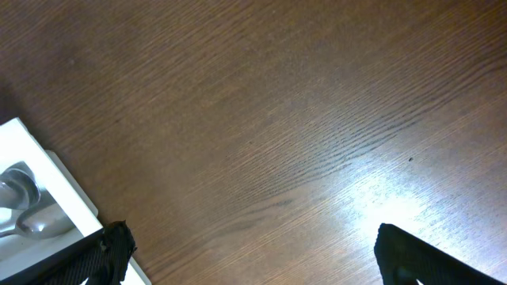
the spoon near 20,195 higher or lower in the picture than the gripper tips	Higher.
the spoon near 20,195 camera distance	24.0 cm.
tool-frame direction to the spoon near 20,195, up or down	Down.
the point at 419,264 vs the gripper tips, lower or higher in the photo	Lower.
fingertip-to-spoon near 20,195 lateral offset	Left by 21.9 cm.
